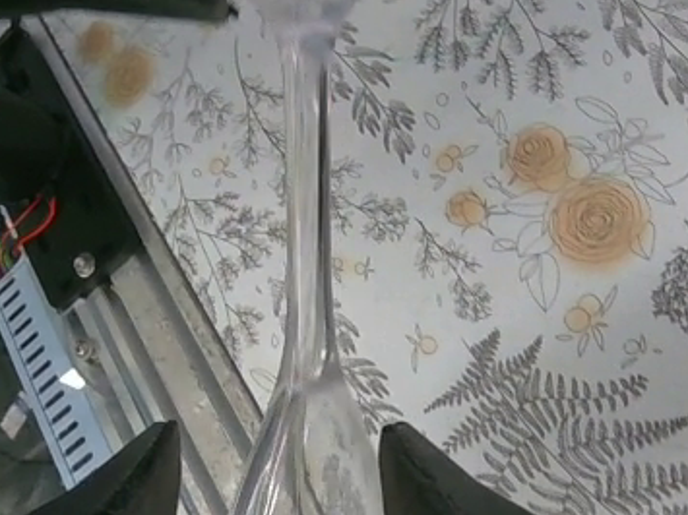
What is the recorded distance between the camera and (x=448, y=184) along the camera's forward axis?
14.54 inches

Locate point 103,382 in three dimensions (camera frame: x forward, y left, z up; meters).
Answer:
(0.425, 0.139, -0.072)

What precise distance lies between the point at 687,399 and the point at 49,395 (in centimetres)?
34.1

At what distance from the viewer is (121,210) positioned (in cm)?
44.0

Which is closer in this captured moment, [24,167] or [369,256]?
[369,256]

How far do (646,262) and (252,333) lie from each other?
18.9cm

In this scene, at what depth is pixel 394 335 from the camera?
0.362 meters

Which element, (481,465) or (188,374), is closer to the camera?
(481,465)

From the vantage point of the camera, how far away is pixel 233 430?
0.384m

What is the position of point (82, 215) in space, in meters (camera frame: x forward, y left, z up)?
(0.447, 0.156, 0.025)

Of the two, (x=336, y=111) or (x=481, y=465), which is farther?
(x=336, y=111)

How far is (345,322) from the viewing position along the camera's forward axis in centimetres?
37.4

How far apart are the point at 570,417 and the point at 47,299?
305mm

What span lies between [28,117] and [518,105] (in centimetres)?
27.1

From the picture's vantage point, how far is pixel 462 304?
0.353 m

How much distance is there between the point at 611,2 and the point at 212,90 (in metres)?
0.210

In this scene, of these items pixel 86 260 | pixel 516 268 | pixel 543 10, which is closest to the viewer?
pixel 516 268

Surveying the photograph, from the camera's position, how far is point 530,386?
333 mm

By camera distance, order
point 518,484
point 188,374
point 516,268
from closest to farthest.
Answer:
point 518,484, point 516,268, point 188,374

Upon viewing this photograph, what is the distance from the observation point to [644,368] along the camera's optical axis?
0.317m

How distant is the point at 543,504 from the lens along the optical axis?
1.046 feet

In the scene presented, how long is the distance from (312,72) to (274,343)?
26.1cm

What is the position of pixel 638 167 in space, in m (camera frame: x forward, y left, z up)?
(0.337, -0.124, 0.037)
